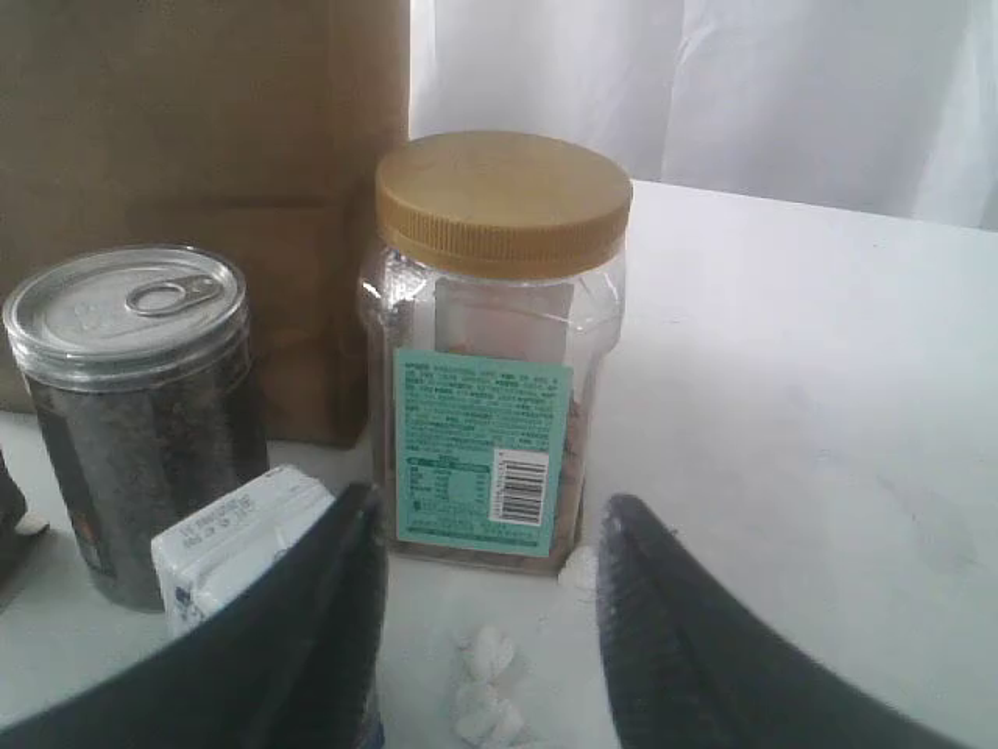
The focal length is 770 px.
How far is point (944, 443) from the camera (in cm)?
40.7
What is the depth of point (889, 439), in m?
0.408
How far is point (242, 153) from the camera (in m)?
0.274
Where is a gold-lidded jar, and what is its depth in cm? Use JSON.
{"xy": [499, 312], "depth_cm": 25.7}
